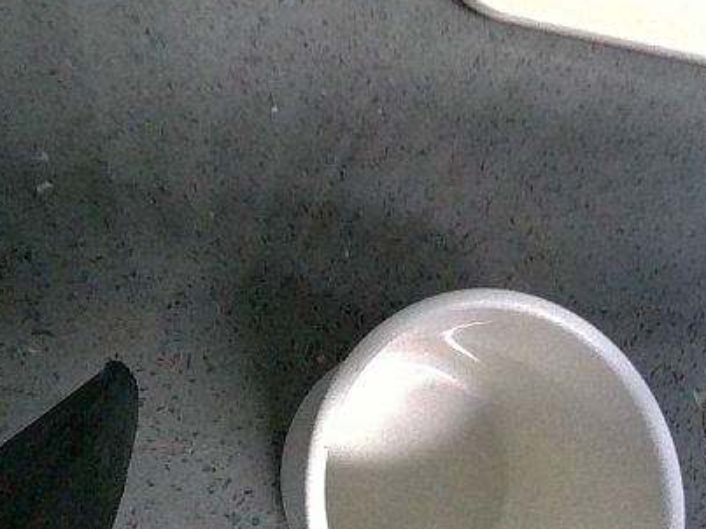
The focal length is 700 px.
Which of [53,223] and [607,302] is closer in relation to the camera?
[53,223]

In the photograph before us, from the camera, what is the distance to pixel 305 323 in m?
0.248

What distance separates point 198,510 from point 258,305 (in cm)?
6.9

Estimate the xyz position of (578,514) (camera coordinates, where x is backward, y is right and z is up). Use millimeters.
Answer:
(-205, 66, -73)

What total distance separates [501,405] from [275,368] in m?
0.079

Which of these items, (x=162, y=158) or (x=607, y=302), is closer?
(x=162, y=158)

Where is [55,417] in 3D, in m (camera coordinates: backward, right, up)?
(-0.087, -0.037, -0.019)

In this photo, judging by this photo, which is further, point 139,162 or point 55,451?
point 139,162

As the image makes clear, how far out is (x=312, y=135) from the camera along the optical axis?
10.51 inches

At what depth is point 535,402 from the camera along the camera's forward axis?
224 mm

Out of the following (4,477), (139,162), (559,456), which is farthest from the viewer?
(139,162)

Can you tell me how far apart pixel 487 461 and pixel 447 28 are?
176 millimetres

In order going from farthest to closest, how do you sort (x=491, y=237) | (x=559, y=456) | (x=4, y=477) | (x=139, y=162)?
(x=491, y=237), (x=139, y=162), (x=559, y=456), (x=4, y=477)

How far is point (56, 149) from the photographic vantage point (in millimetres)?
245

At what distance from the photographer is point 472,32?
0.298m

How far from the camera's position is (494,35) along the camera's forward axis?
11.81 inches

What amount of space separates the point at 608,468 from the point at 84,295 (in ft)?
0.562

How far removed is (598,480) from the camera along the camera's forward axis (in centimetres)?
19.8

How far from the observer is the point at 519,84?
29.5 centimetres

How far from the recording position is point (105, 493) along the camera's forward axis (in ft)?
0.302

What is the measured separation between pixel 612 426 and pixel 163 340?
0.142m

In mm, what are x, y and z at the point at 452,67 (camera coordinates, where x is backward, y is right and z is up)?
(-290, 42, 82)

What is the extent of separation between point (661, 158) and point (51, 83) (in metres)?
0.249
